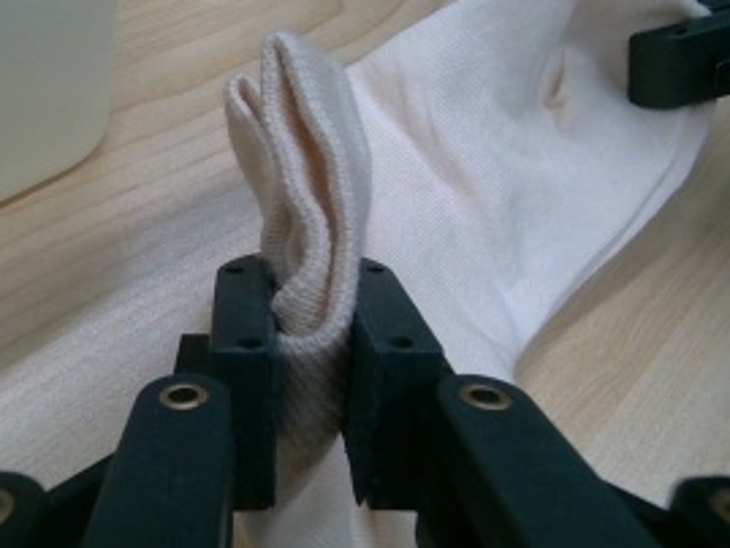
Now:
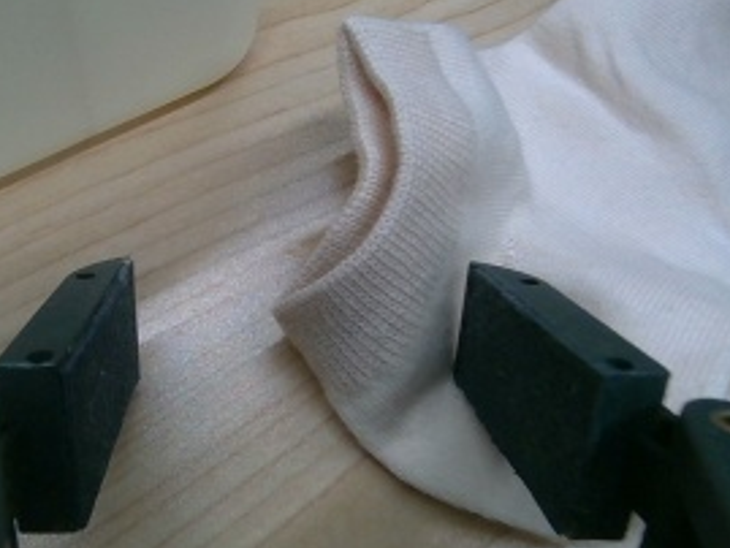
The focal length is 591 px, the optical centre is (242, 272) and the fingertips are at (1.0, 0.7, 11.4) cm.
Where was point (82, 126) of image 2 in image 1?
out of view
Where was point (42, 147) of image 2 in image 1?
out of view
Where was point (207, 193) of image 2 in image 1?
[69, 266]
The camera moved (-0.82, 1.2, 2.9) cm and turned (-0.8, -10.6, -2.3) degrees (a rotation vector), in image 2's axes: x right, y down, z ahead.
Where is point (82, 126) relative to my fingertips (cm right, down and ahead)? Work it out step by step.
In image 1: out of view, so can't triangulate
Depth by eye ≈ 12.5 cm
Right of the camera = (x - centre x) · depth / focal length = (82 - 242) · 12.5 / 591 = -3.4 cm
Down from the camera = (y - centre y) · depth / focal length = (126 - 272) · 12.5 / 591 = -3.1 cm
From the fingertips = (right, down, depth) - fingertips = (-3.4, -3.1, 12.5) - (1.0, 0.7, 11.4) = (-4.4, -3.8, 1.1) cm
Would closing now pinch that exact spot? no
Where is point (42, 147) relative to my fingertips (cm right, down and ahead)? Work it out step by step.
In image 1: out of view, so can't triangulate
Depth by eye ≈ 12.2 cm
Right of the camera = (x - centre x) · depth / focal length = (42 - 242) · 12.2 / 591 = -4.1 cm
Down from the camera = (y - centre y) · depth / focal length = (147 - 272) · 12.2 / 591 = -2.6 cm
From the fingertips = (right, down, depth) - fingertips = (-4.1, -2.6, 12.2) - (1.0, 0.7, 11.4) = (-5.1, -3.3, 0.8) cm
Would closing now pinch that exact spot? no
